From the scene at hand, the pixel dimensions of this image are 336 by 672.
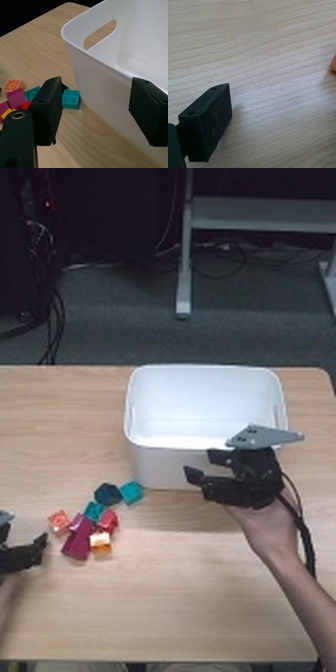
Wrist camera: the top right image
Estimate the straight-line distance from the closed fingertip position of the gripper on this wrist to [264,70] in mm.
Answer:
26

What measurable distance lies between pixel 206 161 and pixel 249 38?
0.103m

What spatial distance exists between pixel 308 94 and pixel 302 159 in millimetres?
43

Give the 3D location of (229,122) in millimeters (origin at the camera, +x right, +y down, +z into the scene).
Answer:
(-14, 26, 104)

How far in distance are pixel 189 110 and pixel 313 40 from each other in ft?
0.368

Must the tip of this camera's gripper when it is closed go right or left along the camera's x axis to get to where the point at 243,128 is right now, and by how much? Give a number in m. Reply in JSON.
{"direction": "left", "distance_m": 0.032}

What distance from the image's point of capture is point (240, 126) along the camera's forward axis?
0.332ft

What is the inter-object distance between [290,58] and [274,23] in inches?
1.72

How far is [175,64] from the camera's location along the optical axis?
0.436ft

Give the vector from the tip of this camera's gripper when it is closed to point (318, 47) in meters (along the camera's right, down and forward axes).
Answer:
(0.030, -0.039, 0.013)

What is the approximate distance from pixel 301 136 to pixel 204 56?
9.9 cm

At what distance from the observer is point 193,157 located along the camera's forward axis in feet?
0.217

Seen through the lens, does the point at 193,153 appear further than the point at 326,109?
No

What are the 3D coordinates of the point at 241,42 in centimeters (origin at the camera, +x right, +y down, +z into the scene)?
(-0.8, -3.7, 13.6)

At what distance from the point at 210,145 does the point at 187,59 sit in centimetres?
8.7

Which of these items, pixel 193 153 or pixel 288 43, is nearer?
pixel 193 153

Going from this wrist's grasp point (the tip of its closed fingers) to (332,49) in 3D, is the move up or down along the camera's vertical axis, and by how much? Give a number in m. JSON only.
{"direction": "up", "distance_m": 0.037}

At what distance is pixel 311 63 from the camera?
0.117 meters

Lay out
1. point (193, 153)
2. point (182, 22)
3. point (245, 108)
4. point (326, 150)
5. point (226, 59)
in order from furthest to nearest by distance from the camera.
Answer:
point (182, 22)
point (226, 59)
point (245, 108)
point (326, 150)
point (193, 153)

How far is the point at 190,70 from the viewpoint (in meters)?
0.128

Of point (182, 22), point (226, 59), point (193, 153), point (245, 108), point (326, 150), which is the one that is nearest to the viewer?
point (193, 153)

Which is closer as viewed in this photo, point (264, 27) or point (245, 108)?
point (245, 108)

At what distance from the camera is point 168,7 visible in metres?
0.171

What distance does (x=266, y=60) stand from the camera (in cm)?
12.4

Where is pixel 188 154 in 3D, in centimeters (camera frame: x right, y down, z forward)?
(-2.5, 2.9, 6.6)

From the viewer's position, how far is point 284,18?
0.476 feet

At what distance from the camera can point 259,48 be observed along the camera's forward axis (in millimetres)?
130
